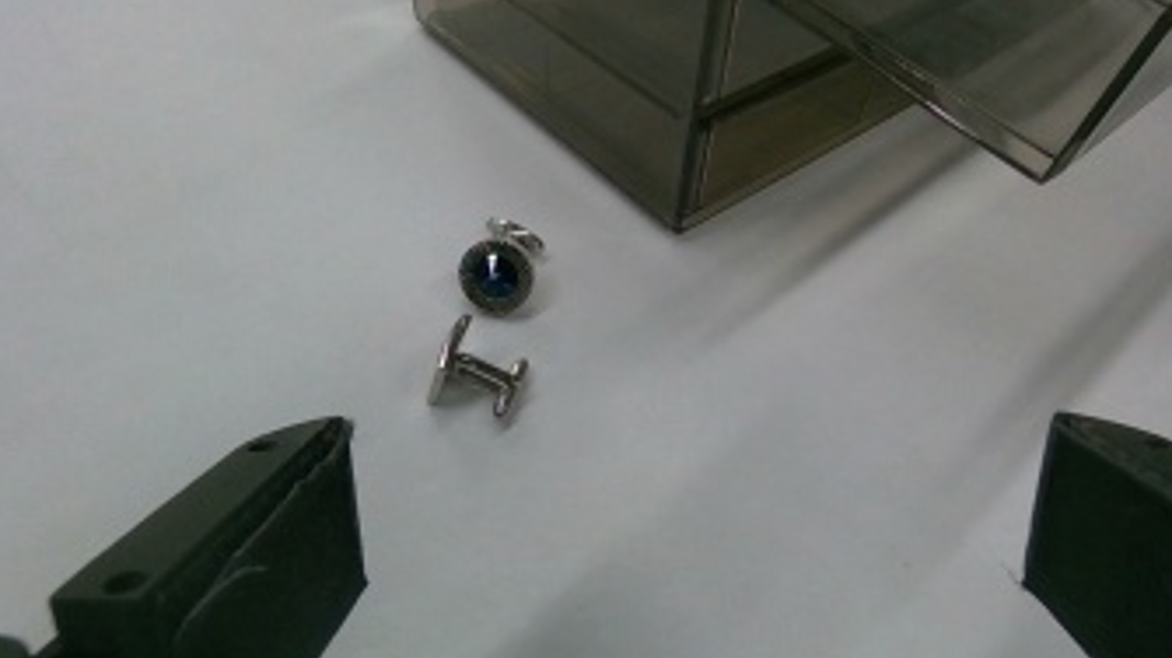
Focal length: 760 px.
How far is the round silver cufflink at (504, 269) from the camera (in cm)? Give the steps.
True size ~ 1.6 cm
Edges: (469, 252), (529, 282)
Size in pixels = sqrt((529 - 469)**2 + (282 - 252)**2) = 67 px
Depth = focal length * true size / size in pixels = 760 * 1.6 / 67 = 18.1 cm
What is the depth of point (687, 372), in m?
0.185
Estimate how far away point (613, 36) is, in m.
0.186
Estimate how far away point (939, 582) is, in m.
0.159
